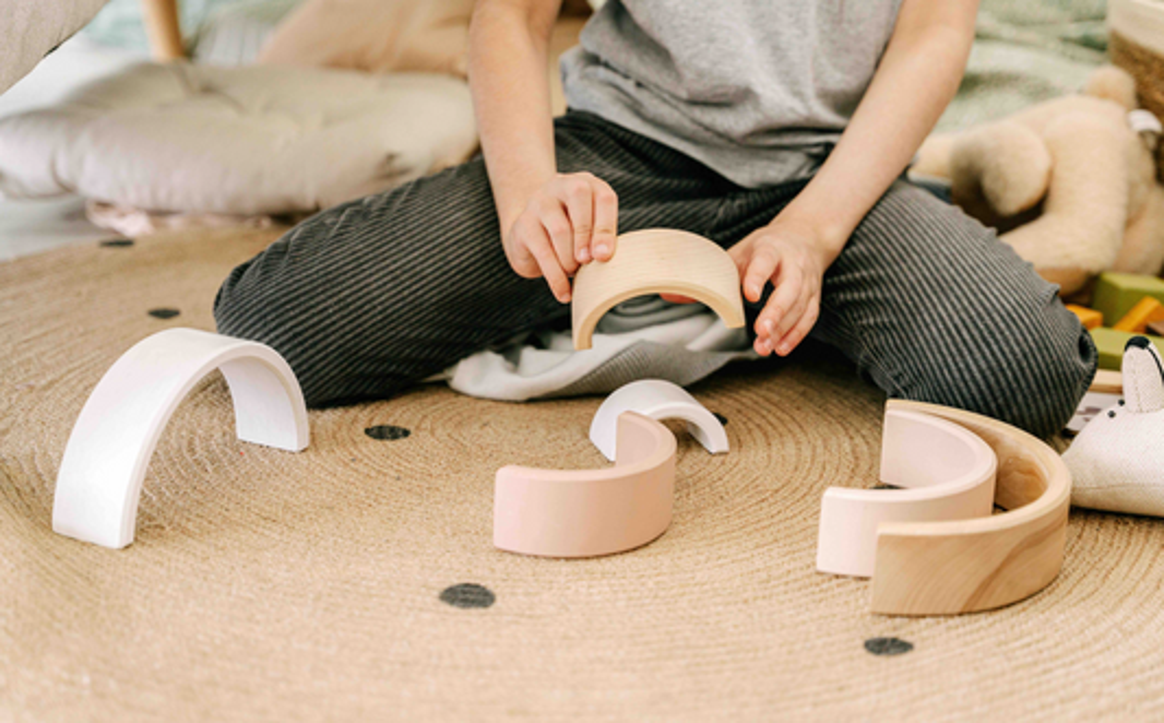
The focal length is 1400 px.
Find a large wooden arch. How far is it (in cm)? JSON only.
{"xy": [983, 540], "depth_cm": 74.0}
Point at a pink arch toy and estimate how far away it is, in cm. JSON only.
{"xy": [590, 499], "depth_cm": 78.4}
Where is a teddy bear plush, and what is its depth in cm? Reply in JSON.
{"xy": [1062, 182], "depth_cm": 127.5}
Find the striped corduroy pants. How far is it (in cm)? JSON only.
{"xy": [470, 298], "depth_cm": 104.0}
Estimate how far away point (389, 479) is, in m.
0.89
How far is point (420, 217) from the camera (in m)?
1.05
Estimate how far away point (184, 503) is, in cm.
84.9
